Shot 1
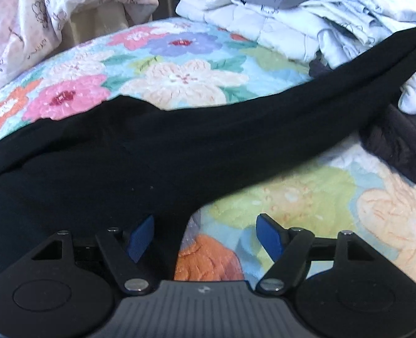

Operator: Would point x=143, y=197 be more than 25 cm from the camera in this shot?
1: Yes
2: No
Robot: 2
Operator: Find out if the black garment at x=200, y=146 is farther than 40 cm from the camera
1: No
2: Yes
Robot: 1
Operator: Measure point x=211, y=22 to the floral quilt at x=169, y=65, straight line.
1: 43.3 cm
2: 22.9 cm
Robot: 2
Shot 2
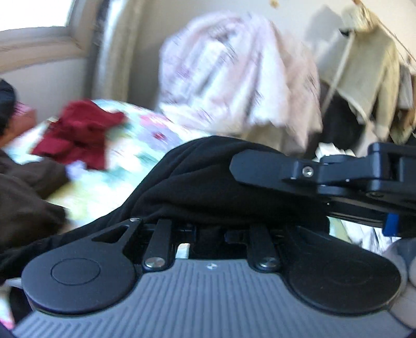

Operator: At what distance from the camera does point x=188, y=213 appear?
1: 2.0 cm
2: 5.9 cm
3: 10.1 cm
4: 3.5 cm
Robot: 3
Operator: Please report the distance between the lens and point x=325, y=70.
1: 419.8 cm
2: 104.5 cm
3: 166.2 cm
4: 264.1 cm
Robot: 2
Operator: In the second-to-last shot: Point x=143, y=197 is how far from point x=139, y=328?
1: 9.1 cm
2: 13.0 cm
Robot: 2
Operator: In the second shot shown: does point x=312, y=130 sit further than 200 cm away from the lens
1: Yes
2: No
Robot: 2
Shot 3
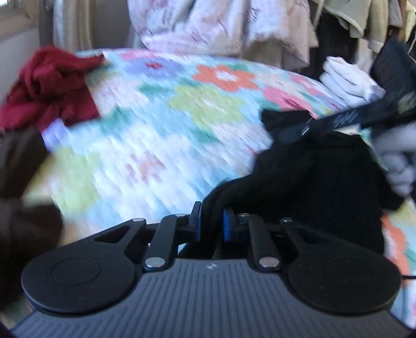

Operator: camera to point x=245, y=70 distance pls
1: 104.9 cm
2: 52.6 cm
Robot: 2
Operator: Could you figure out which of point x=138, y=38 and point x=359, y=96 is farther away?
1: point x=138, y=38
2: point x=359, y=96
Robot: 1
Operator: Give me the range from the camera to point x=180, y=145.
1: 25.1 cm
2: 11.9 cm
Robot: 1
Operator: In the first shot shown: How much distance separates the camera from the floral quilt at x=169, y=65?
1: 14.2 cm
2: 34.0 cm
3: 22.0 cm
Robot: 2
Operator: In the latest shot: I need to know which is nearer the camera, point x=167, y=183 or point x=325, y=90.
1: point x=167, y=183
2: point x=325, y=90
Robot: 1
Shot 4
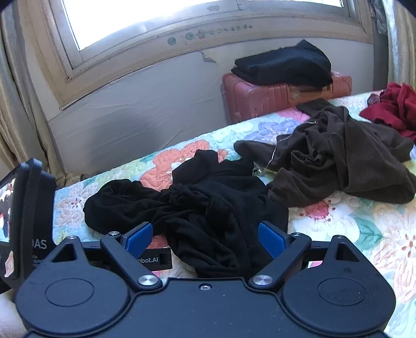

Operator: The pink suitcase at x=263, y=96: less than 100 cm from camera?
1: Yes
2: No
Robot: 1
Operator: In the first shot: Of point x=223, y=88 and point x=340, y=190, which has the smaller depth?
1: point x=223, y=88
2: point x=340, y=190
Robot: 2
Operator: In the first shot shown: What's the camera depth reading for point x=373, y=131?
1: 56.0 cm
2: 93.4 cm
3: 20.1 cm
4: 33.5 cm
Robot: 3
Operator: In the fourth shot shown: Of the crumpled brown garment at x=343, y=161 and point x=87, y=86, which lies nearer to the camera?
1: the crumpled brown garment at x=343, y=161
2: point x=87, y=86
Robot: 1
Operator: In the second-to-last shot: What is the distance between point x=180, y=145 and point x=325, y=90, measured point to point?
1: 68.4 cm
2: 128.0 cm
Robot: 1
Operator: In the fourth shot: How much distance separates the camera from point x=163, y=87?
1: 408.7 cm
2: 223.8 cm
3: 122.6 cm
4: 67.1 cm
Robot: 4
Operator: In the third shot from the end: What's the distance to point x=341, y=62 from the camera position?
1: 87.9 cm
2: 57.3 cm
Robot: 1
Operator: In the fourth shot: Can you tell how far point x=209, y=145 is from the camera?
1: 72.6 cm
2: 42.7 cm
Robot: 2
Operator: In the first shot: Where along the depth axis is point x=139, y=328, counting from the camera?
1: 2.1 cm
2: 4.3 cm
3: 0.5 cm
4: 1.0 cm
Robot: 2
